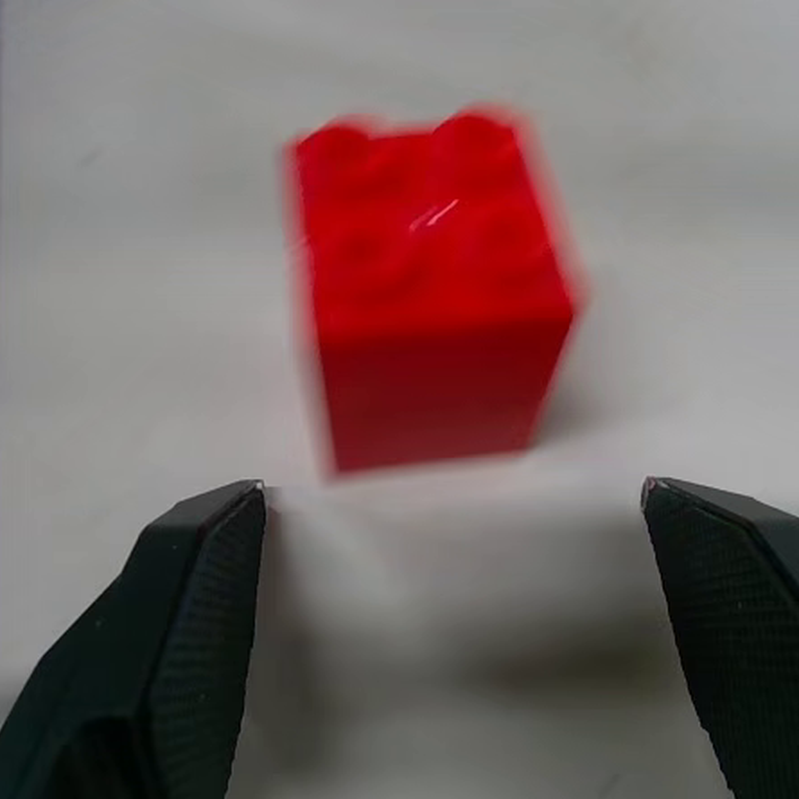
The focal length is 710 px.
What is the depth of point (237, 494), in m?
0.089
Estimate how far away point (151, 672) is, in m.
0.061
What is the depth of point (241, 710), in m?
0.081
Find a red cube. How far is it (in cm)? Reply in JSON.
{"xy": [439, 277], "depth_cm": 8.0}
